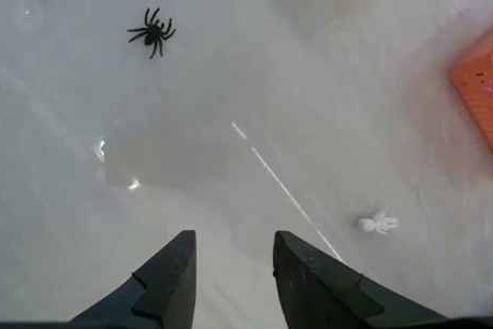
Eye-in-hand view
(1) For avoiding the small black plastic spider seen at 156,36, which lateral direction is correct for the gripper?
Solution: right
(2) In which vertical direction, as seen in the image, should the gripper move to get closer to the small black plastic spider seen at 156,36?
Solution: up
